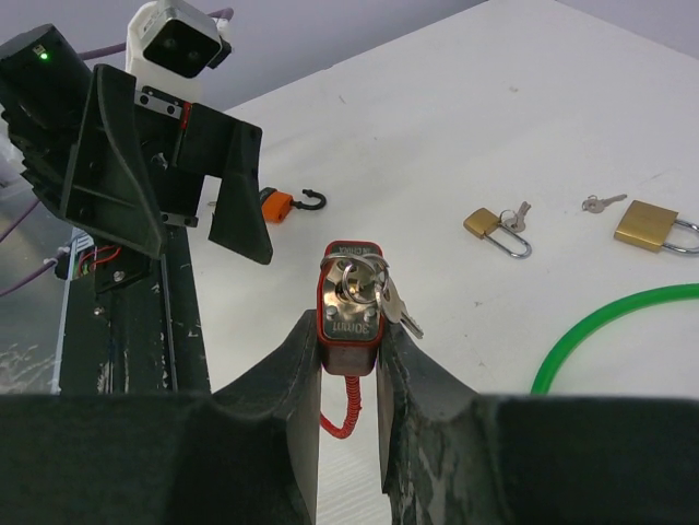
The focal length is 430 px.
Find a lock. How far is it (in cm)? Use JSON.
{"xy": [351, 325], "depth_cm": 12.0}
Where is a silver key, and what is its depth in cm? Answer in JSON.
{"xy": [593, 205], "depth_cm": 44.0}
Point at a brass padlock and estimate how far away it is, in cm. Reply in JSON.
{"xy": [647, 223], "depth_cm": 39.5}
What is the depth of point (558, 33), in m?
0.661
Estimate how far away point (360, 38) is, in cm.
81.8
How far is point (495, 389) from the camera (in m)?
0.348
